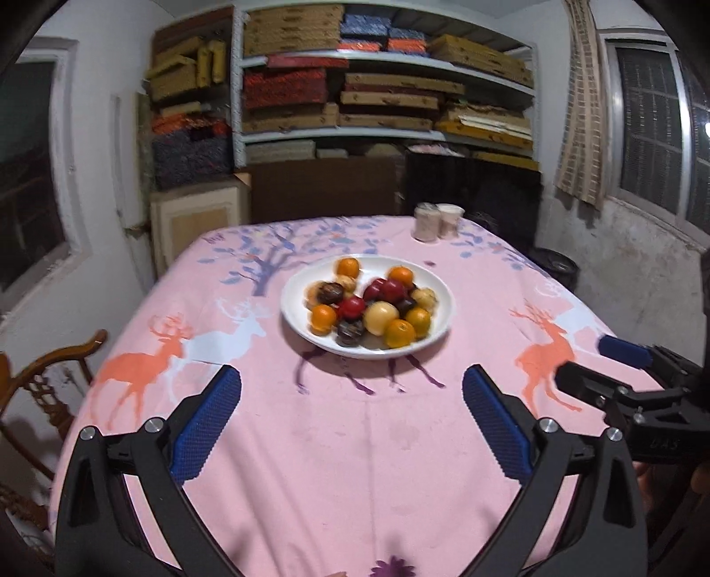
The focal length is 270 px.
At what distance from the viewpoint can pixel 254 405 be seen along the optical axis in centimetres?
27.1

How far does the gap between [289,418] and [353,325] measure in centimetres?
14.5

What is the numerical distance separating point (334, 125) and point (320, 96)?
19.5 cm

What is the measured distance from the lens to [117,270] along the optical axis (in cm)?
108.0

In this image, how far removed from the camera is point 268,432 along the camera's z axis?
0.803 ft

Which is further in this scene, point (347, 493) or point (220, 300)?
point (220, 300)

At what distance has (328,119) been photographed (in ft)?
4.113

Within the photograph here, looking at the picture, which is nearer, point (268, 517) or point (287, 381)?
point (268, 517)

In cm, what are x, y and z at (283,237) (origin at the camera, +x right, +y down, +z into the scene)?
(-17.8, -14.5, 69.9)

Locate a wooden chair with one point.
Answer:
(57, 409)

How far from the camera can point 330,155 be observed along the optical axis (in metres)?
1.405

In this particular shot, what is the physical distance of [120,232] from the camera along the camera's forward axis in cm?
107.6

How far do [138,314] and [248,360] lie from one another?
27.3 centimetres

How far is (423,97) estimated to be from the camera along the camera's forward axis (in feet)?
3.914

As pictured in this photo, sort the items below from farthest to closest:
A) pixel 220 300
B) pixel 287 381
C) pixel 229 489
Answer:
pixel 220 300
pixel 287 381
pixel 229 489

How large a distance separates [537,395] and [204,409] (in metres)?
0.349

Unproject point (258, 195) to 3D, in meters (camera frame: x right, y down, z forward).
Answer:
(-0.516, -0.539, 1.390)

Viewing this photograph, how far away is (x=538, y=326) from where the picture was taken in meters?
0.376
